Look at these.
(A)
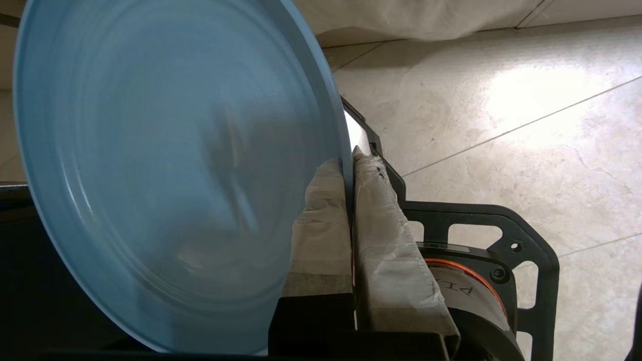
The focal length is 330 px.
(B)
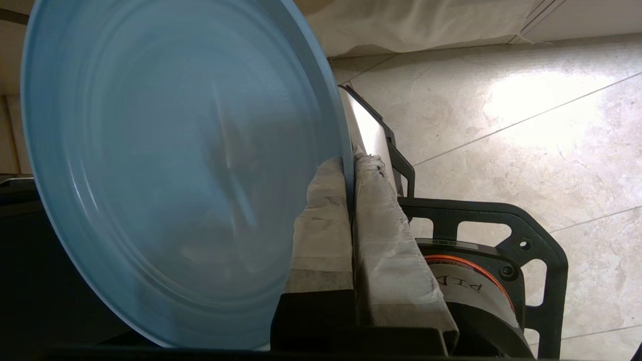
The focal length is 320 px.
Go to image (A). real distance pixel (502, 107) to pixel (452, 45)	203 mm
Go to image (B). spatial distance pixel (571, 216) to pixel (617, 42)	493 mm
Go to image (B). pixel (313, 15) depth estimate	561 mm
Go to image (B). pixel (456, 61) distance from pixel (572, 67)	304 mm
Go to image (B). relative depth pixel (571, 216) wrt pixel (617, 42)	138 mm
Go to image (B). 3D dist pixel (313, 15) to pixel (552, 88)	763 mm
